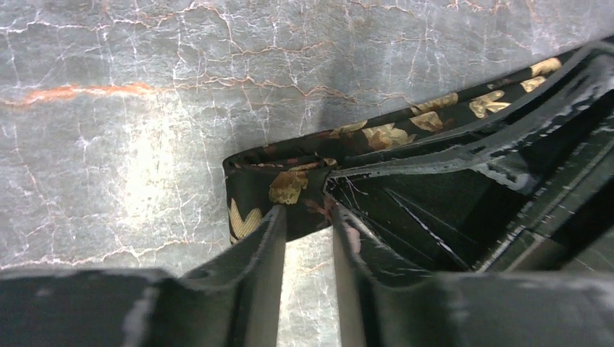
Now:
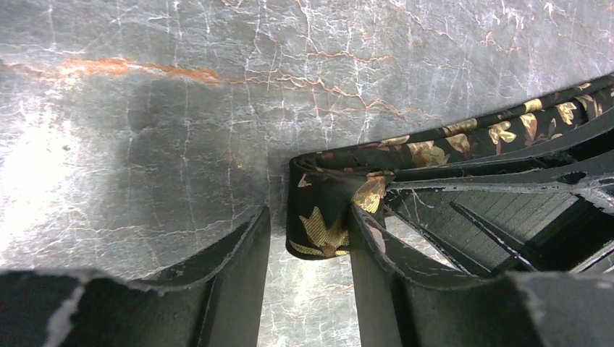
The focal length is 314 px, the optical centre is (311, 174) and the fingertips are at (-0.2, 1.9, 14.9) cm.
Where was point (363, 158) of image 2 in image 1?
[312, 148]
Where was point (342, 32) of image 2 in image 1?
[267, 28]
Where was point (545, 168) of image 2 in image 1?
[463, 144]
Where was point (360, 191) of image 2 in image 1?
[275, 187]
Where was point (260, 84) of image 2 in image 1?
[189, 89]
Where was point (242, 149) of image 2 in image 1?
[181, 146]
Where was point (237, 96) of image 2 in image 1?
[169, 102]
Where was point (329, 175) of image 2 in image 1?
[257, 169]
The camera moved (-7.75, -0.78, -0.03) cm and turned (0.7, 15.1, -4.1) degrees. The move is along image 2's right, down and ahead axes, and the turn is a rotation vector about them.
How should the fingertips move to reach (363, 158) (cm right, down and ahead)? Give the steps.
In image 1: (312, 148)
Lens distortion: small
Without the rotation = (312, 148) rotated by (-0.7, -15.1, 4.1) degrees = (229, 148)
Disparity in x = 229 - 363 = -134 px
Pixels from centre = 229 - 311 = -82 px
Depth = (focal length * move right - pixels from centre * move ahead) / disparity = (314 * (-7.75) - (-82) * (-0.03)) / (-134) = (-2433.5 - 2.46) / (-134) = -2435.96 / (-134) = 18.2 cm
Right of the camera = (x - centre x) * depth / focal length = (363 - 311) * 18.2 / 314 = 3.0 cm
Down from the camera = (y - centre y) * depth / focal length = (158 - 174) * 18.2 / 314 = -0.9 cm
Offset = (right, down, depth) - fingertips = (3.0, -0.9, 18.2) - (-0.2, 1.9, 14.9) = (3.2, -2.8, 3.3) cm
Would closing now pinch that exact spot? no
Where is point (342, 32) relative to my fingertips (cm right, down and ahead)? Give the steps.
In image 1: (267, 28)
Lens distortion: small
Without the rotation = (267, 28) rotated by (-0.7, -15.1, 4.1) degrees = (189, 16)
Disparity in x = 189 - 342 = -153 px
Pixels from centre = 189 - 311 = -122 px
Depth = (focal length * move right - pixels from centre * move ahead) / disparity = (314 * (-7.75) - (-122) * (-0.03)) / (-153) = (-2433.5 - 3.66) / (-153) = -2437.16 / (-153) = 15.9 cm
Right of the camera = (x - centre x) * depth / focal length = (342 - 311) * 15.9 / 314 = 1.6 cm
Down from the camera = (y - centre y) * depth / focal length = (32 - 174) * 15.9 / 314 = -7.2 cm
Offset = (right, down, depth) - fingertips = (1.6, -7.2, 15.9) - (-0.2, 1.9, 14.9) = (1.8, -9.1, 1.0) cm
Would closing now pinch that exact spot? no
